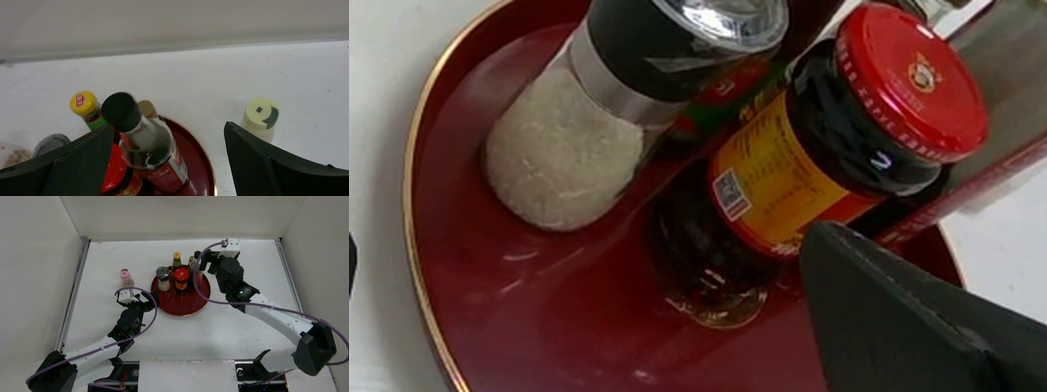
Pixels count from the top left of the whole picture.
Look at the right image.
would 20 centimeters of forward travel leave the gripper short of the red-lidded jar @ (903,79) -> no
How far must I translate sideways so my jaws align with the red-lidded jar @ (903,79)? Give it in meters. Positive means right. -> 0.110
